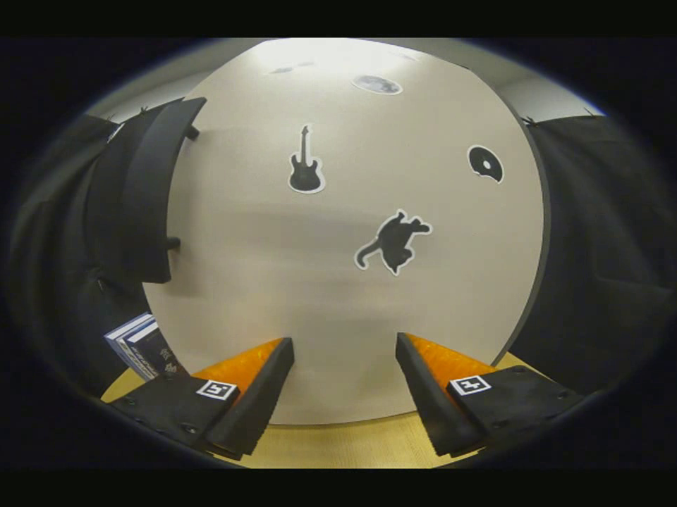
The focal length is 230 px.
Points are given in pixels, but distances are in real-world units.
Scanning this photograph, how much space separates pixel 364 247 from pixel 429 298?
69mm

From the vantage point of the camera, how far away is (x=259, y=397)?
0.258 ft

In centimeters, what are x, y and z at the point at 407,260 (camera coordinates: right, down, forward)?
(4.6, 0.5, 15.1)

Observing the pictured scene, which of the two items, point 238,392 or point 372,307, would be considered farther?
point 372,307

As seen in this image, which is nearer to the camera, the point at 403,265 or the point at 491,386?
the point at 491,386

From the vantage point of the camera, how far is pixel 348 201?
5.36 inches

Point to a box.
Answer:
[141, 346]

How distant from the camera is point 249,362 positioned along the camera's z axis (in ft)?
0.35

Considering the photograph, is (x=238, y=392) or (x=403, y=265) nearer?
(x=238, y=392)

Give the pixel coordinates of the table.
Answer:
(337,443)

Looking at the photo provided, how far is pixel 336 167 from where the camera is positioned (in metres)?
0.13

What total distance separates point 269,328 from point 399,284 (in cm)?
9.5

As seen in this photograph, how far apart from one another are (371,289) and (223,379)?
0.360ft

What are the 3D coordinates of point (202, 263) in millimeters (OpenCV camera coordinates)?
(-85, 6, 127)

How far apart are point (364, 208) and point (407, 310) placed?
0.09 m

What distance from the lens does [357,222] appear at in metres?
0.14

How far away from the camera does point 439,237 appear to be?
15.3 centimetres

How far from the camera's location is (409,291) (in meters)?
0.16

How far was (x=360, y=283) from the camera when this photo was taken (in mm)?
148
